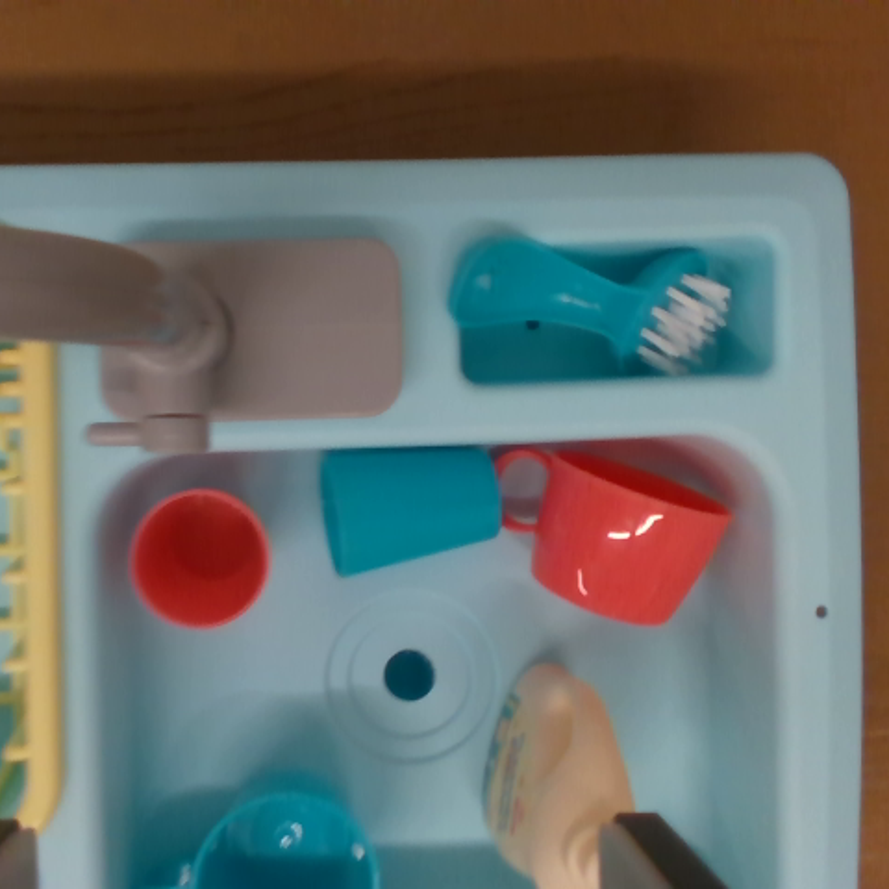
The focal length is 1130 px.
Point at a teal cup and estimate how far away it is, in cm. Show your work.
Position in the image: (397, 504)
Edges: (325, 516), (499, 487)
Apparent size = √((499 − 325)² + (516 − 487)²) = 176 px
True size ≈ 5.6 cm
Distance = focal length × true size ÷ apparent size = 1130 × 5.6 ÷ 176 = 36.0 cm
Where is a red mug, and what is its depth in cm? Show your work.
Position in the image: (628, 538)
Edges: (569, 600), (622, 466)
Apparent size = √((622 − 569)² + (600 − 466)²) = 144 px
True size ≈ 4.6 cm
Distance = focal length × true size ÷ apparent size = 1130 × 4.6 ÷ 144 = 36.1 cm
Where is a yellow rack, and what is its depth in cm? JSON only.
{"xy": [19, 375], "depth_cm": 31.6}
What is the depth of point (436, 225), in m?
0.32
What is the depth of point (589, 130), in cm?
41.9
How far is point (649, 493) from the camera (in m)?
0.34
